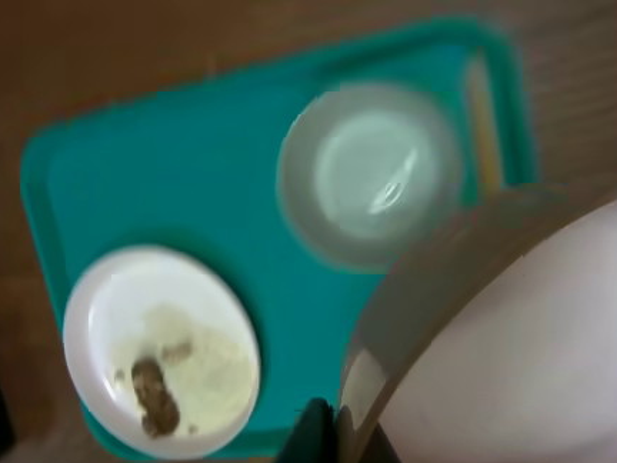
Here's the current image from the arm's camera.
Which way, up or down in the image, would the teal serving tray @ <150, 172> have to slide to end up at the mottled brown food scrap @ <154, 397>?
down
hey, quick one: which side does the teal serving tray @ <150, 172> need to scoot toward to be centred horizontally in the picture?
right
Would you say the round white plate @ <144, 277> is narrower than 11 centimeters? Yes or no?
no
Vertically in the frame, which direction is the round white plate @ <144, 277> from the teal serving tray @ <150, 172>: down or up?
down
hey, quick one: which side does the round white plate @ <144, 277> need to scoot toward to be centred horizontally in the picture?
right
